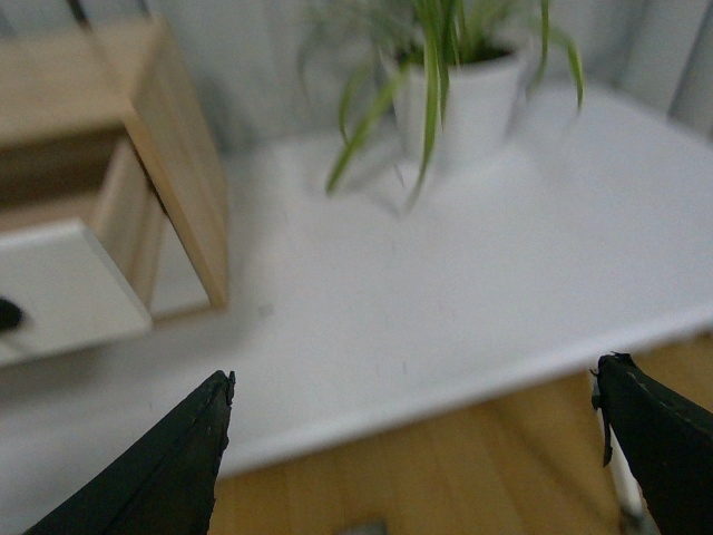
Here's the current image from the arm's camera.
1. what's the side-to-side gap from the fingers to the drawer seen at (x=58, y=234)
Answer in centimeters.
Best guess: 14.5 centimeters left.
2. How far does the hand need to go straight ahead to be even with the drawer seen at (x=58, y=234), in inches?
4.2 inches more.
